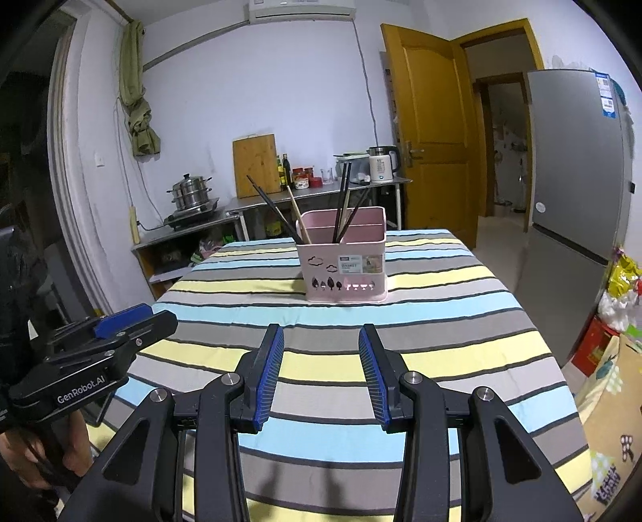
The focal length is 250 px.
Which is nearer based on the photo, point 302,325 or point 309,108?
point 302,325

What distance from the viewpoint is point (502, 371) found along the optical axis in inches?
8.84

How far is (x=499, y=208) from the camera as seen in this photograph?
9.247ft

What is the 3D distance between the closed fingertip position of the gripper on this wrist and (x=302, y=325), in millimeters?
256

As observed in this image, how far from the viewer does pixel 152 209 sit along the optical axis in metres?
1.522

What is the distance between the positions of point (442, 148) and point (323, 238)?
1709 millimetres

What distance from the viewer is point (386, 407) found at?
6.8cm

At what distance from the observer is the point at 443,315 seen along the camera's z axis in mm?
340

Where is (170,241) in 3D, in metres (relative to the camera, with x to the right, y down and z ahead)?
(-0.992, -0.185, 1.430)

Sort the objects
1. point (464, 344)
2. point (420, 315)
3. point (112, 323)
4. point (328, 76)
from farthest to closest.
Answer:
point (328, 76) > point (420, 315) > point (464, 344) > point (112, 323)

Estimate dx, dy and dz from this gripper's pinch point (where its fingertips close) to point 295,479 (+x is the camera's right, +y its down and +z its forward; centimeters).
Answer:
(-2.4, 16.2, 4.0)

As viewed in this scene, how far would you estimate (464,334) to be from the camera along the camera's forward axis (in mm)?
296

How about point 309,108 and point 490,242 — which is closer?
point 309,108

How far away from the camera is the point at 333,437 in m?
0.210

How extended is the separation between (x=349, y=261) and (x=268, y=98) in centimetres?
171.7

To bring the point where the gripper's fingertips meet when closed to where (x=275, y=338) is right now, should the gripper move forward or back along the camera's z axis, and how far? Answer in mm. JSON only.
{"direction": "back", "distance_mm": 20}

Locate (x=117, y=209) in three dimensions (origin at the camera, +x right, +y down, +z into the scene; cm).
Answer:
(-121.3, -36.1, 108.1)

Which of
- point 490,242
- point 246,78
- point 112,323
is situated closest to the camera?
point 112,323

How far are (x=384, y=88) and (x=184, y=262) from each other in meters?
2.037

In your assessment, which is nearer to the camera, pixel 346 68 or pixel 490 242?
pixel 346 68

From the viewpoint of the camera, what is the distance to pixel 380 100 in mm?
1634

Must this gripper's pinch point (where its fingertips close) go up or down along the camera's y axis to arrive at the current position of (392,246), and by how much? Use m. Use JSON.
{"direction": "up", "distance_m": 0.095}

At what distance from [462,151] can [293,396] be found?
2.114 meters

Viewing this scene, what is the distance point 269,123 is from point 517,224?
3237 millimetres

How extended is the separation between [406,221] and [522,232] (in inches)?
76.25

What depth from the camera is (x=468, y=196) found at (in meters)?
1.799

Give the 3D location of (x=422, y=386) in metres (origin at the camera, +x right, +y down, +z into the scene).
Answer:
(0.035, 0.040, 0.072)
